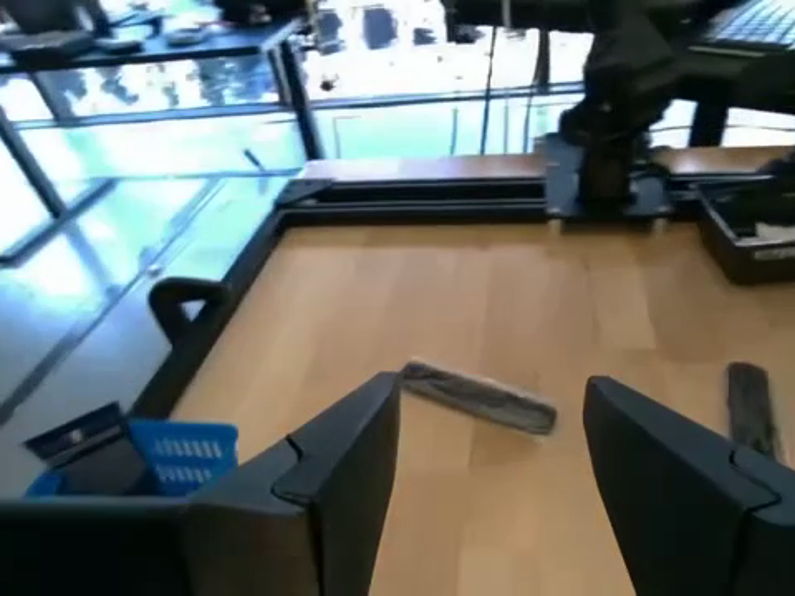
- How far should the end effector advance along its axis to be level with the slim grey tube? Use mm. Just the number.
= 258
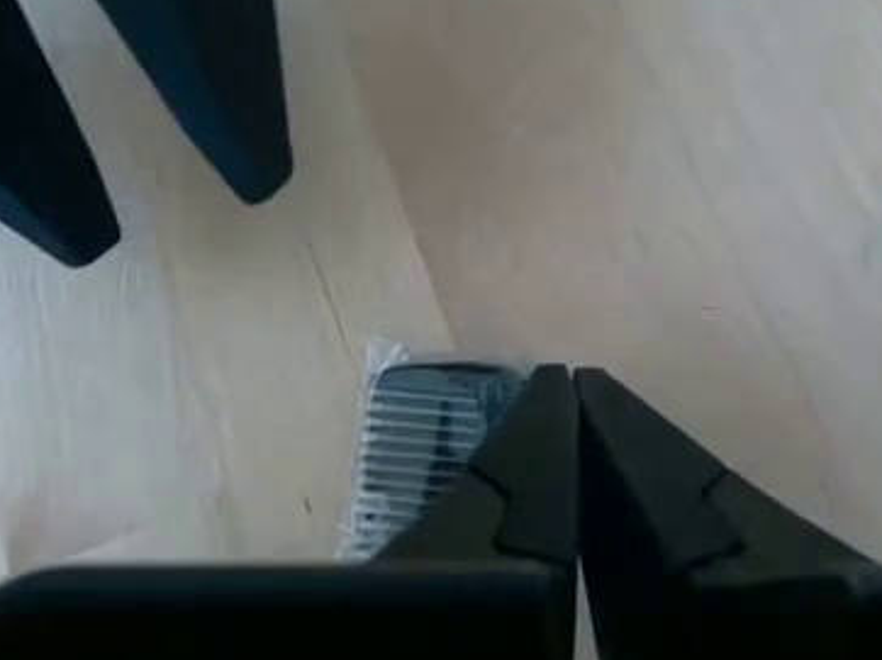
- How far should the end effector advance along its axis to be level with the comb packet at (422,432)? Use mm. Just the number.
= 15
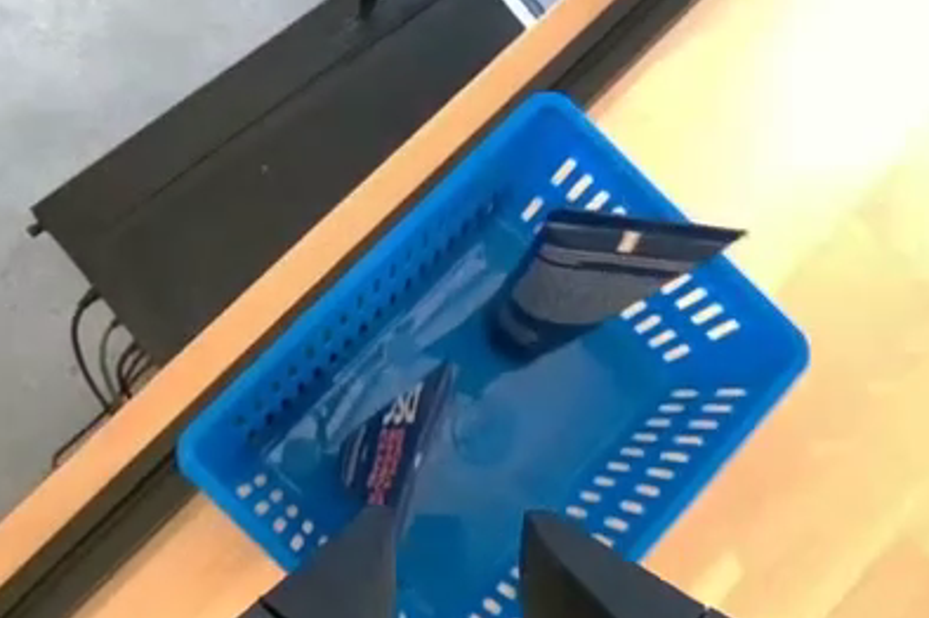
- How far should the end effector advance along its axis to be level with the flat printed packet at (402,437)? Use mm. Just the number.
= 128
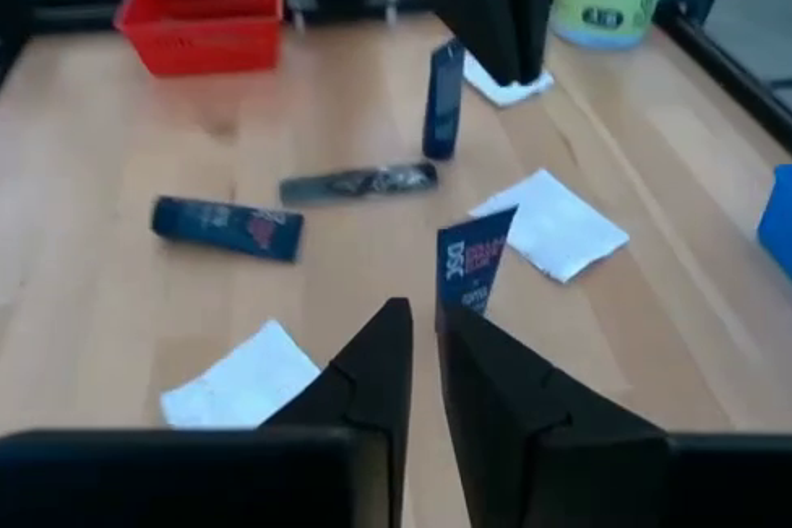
- How far should the end effector advance along its axis to be level with the small dark pack? Use mm. Just the number.
= 166
